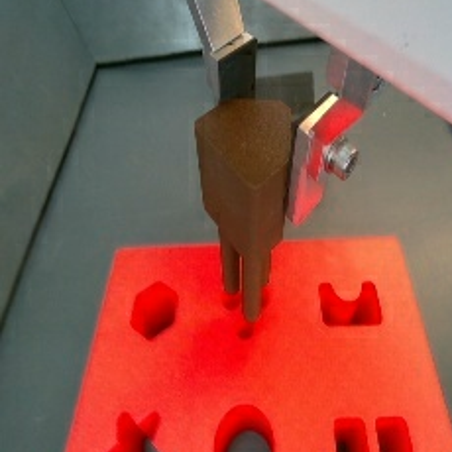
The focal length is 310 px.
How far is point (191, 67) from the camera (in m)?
0.48
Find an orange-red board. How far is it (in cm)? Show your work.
Position in the image: (344, 397)
Endpoints: (91, 358), (431, 358)
Size in the image = 431 - 91 = 340 px
True size ≈ 22.7 cm
Depth = focal length · true size / size in the image = 310 · 22.7 / 340 = 20.7 cm
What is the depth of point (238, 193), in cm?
12.4
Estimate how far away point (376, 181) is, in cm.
34.3
